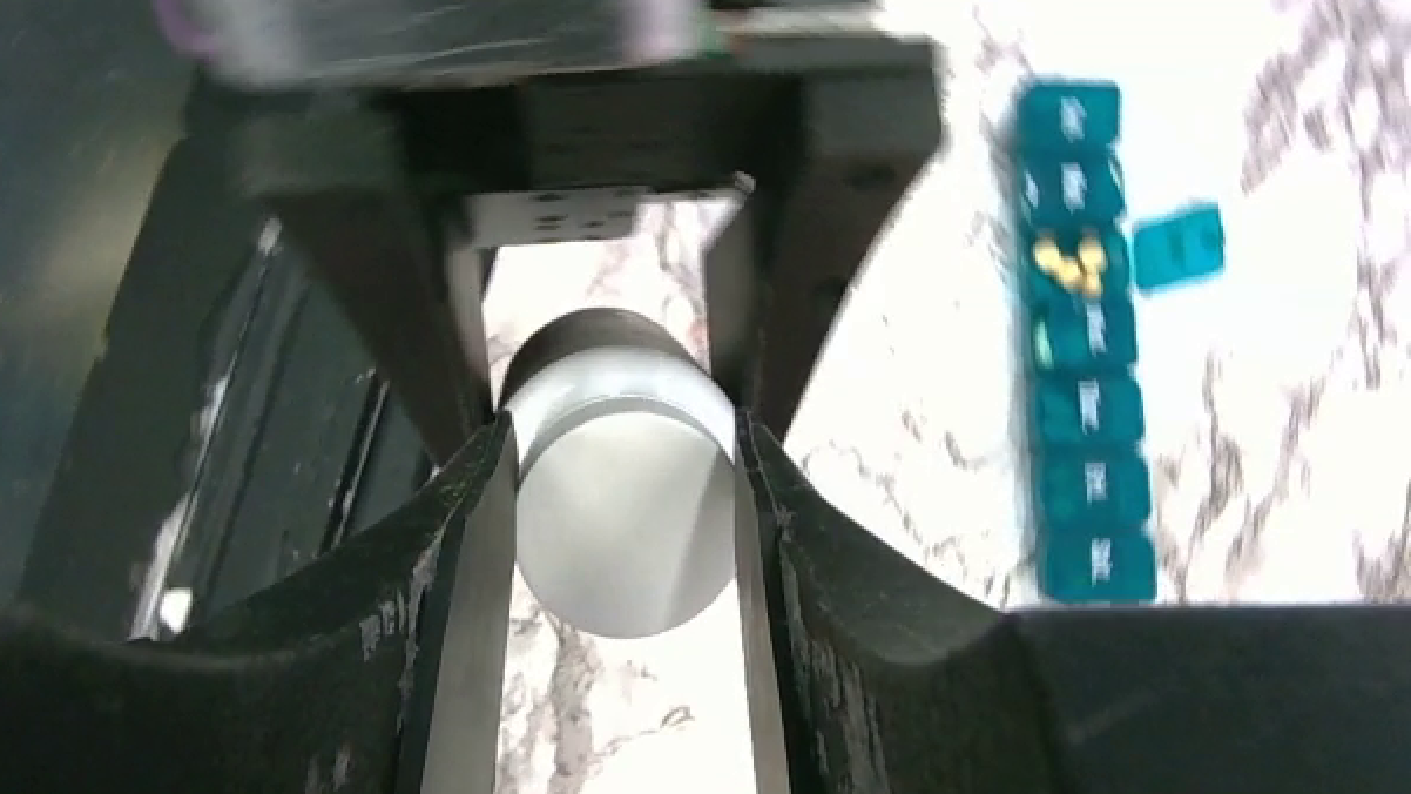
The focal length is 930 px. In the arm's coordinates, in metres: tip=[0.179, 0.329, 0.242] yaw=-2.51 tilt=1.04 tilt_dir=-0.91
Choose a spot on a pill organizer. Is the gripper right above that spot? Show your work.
Pill organizer: at (1090, 475)
Going straight down, the gripper lands at: (628, 448)
Gap right in the picture ≈ 0.154 m
Gap up in the picture ≈ -0.005 m
Picture right, in the arm's axes = (cos(yaw), sin(yaw)) = (cos(-2.51), sin(-2.51)) = (-0.807, -0.590)
Picture up, in the arm's axes = (-sin(yaw), cos(yaw)) = (0.590, -0.807)
Move = gap right * picture right + gap up * picture up = 0.154 * (-0.807, -0.590) + (-0.005) * (0.590, -0.807) = (-0.127, -0.087) m
Goal = tip + move = (0.179, 0.329) + (-0.127, -0.087) = (0.052, 0.242) m
Length of the move = sqrt((-0.127)^2 + (-0.087)^2) = 0.154 m
Lined up (within 0.02 m)? 0.154 >= 0.02, so no
